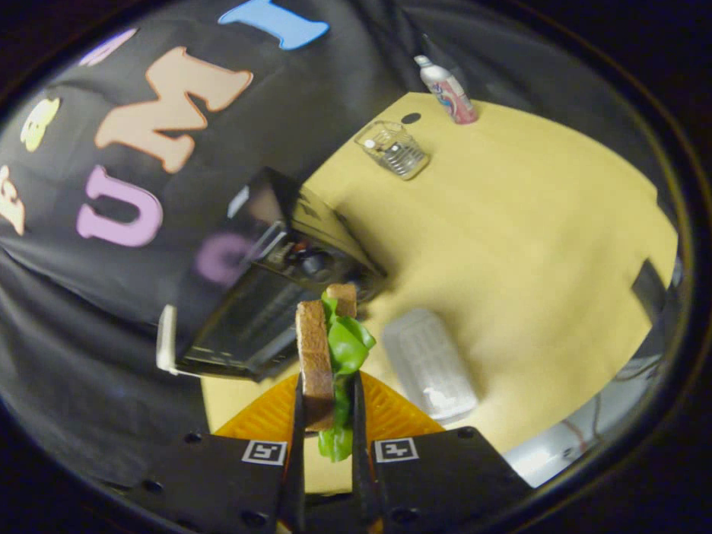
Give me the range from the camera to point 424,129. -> 47.6 cm
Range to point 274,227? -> 23.3 cm
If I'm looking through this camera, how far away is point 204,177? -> 57.0 cm
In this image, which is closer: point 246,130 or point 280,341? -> point 280,341
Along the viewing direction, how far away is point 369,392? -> 11.1 cm
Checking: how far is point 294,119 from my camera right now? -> 55.9 cm
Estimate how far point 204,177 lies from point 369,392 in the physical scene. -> 73.0 cm
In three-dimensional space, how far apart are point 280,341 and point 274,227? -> 24.5 cm
